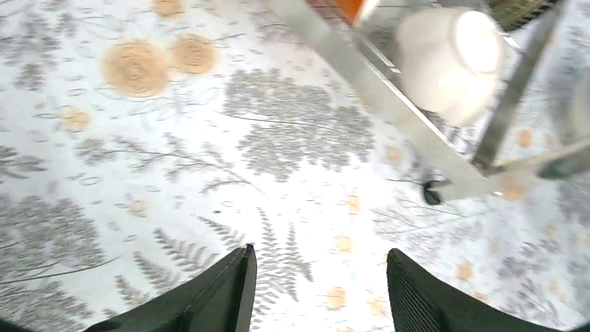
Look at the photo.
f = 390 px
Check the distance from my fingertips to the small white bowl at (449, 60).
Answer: 19.7 cm
